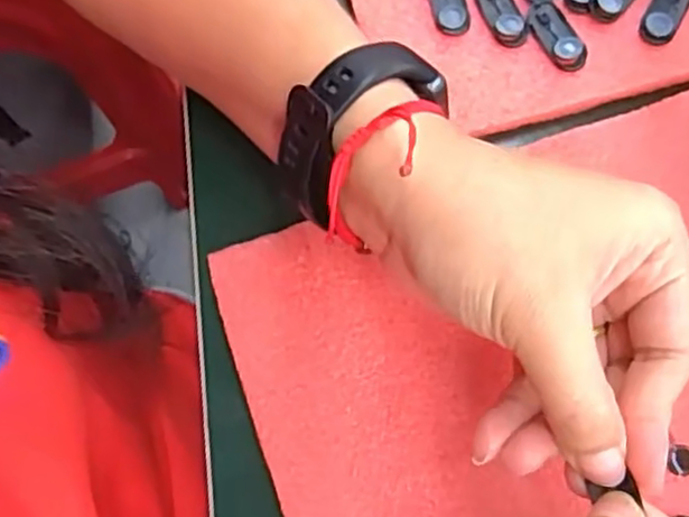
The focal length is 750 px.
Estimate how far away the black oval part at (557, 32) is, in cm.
29.8
